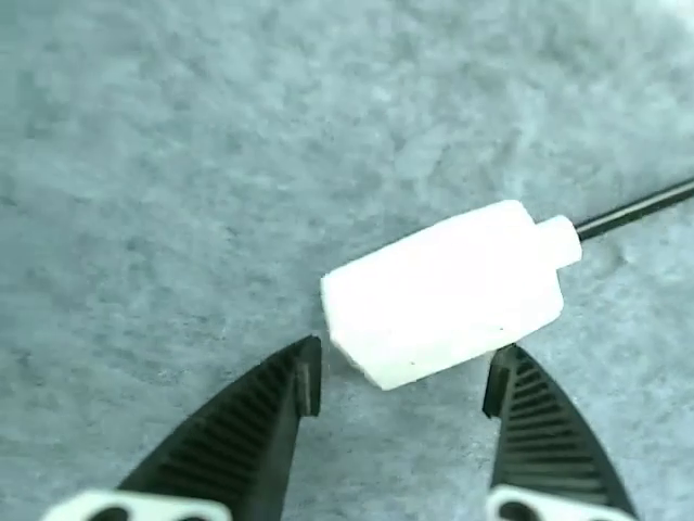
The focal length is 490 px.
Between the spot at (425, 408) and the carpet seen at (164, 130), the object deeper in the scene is the spot at (425, 408).
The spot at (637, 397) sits 154 millimeters from the camera.
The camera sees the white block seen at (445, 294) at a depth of 106 millimeters.
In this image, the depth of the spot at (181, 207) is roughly 115 millimeters.
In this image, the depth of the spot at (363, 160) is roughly 111 millimeters.
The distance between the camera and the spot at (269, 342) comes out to 137 millimeters.
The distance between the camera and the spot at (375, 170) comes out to 112 millimeters.
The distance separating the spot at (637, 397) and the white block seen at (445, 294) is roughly 91 millimeters.
